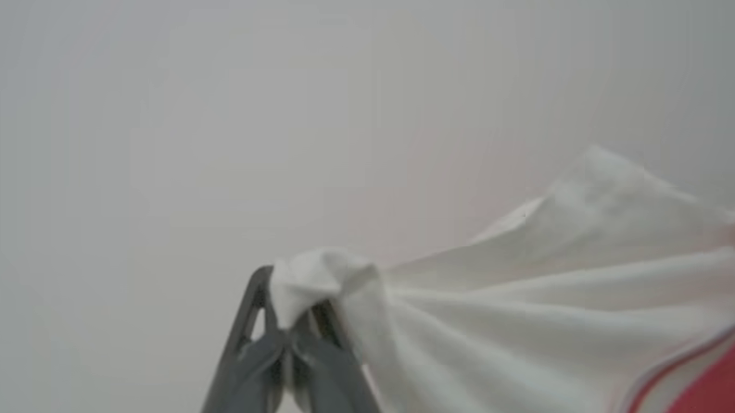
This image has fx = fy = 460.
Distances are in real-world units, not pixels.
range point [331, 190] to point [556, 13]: 226 mm
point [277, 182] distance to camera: 341 mm
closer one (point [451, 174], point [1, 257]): point [1, 257]
